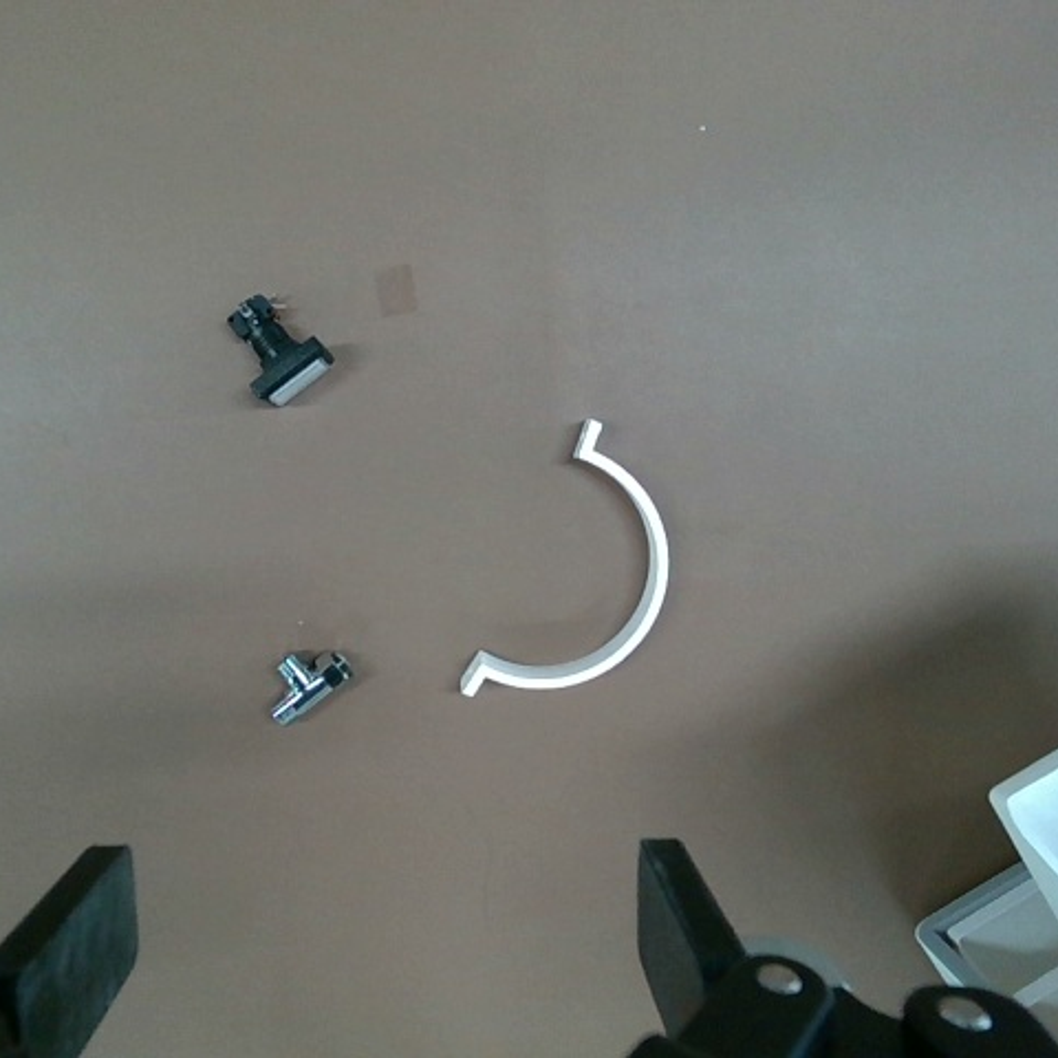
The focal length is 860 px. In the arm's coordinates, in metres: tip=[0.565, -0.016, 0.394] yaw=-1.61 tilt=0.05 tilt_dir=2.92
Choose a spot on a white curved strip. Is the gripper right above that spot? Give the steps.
White curved strip: pixel (486, 666)
Going straight down, the gripper lands at: (435, 549)
Offset right in the image ≈ 0.031 m
Offset up in the image ≈ -0.076 m
Image right, in the arm's axes = (cos(yaw), sin(yaw)) = (cos(-1.61), sin(-1.61)) = (-0.039, -0.999)
Image up, in the arm's axes = (-sin(yaw), cos(yaw)) = (0.999, -0.039)
Move = offset right * image right + offset up * image up = 0.031 * (-0.039, -0.999) + (-0.076) * (0.999, -0.039) = (-0.077, -0.028) m
Goal = tip + move = (0.565, -0.016) + (-0.077, -0.028) = (0.488, -0.044) m
Length of the move = sqrt((-0.077)^2 + (-0.028)^2) = 0.082 m
Lined up (within 0.02 m)? 0.082 >= 0.02, so no
